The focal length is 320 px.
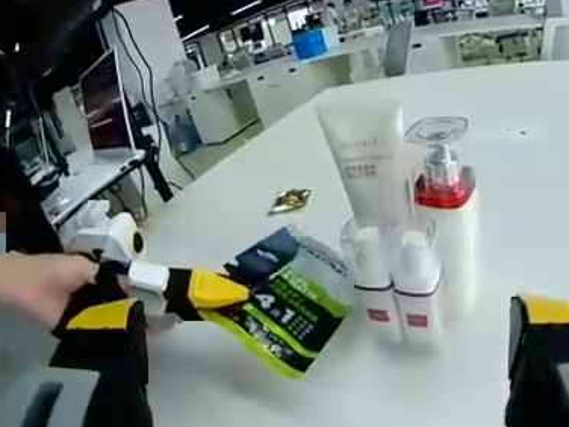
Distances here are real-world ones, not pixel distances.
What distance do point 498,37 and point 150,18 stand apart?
492.7 centimetres

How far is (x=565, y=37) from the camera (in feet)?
2.038

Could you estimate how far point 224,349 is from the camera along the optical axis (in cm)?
30.4

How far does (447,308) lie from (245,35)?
5.791 metres

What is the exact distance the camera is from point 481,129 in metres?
0.483

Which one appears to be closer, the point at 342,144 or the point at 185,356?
the point at 342,144

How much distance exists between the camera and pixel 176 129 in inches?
155.01

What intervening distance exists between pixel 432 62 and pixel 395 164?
223.8 centimetres

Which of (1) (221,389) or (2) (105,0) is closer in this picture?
(1) (221,389)

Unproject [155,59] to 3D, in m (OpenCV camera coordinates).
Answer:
(-1.926, -2.092, 3.909)

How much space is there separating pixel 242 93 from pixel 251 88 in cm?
77.0

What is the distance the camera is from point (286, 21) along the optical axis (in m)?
4.862

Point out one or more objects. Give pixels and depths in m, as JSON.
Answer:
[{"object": "white tube", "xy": [366, 156], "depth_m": 0.207}, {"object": "pump bottle", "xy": [447, 211], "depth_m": 0.182}, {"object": "gold foil packet", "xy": [291, 199], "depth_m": 0.525}, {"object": "green-and-black sachet", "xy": [276, 311], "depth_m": 0.253}]

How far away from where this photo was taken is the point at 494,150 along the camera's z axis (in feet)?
1.355

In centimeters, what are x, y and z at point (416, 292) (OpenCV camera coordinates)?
(7.9, 5.1, 18.1)

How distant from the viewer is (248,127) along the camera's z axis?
13.033 feet

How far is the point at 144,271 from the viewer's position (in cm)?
23.6

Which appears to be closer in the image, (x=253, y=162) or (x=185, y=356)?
(x=185, y=356)
